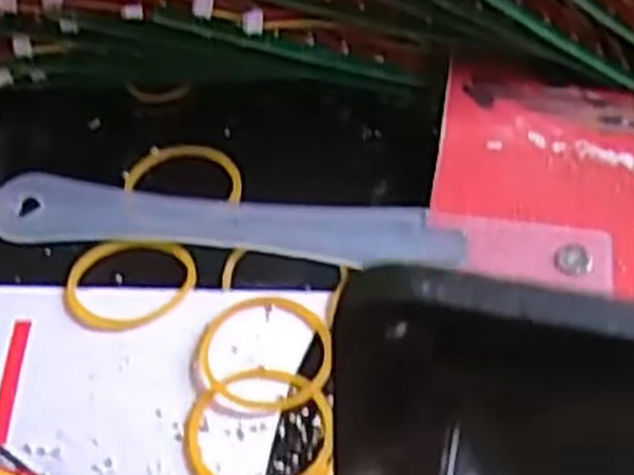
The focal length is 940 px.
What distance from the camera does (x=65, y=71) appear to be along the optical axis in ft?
0.880

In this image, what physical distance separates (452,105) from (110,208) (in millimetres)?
93

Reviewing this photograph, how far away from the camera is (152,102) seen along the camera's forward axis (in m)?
0.264

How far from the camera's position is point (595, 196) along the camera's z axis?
0.759 feet

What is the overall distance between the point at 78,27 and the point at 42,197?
4.6cm

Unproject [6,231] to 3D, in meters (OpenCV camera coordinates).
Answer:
(-0.079, -0.001, 0.237)

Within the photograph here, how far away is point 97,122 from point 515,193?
0.116 metres

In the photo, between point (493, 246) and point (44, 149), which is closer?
point (493, 246)

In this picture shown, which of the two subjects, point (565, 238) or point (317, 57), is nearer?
point (565, 238)

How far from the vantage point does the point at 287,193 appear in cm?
24.4

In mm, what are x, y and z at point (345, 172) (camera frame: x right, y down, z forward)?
(7, -17, 247)

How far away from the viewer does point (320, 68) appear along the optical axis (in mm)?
253

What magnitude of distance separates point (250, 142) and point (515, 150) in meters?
0.070

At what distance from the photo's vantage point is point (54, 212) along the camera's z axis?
0.788ft

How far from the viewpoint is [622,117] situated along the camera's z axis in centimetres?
24.8

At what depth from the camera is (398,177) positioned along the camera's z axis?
24.5 cm

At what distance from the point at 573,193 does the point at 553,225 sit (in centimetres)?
1.1

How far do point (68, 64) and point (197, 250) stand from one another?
0.250ft

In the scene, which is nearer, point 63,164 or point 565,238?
point 565,238

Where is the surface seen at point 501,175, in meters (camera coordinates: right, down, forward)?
(0.046, -0.016, 0.234)

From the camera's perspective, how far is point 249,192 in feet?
0.800
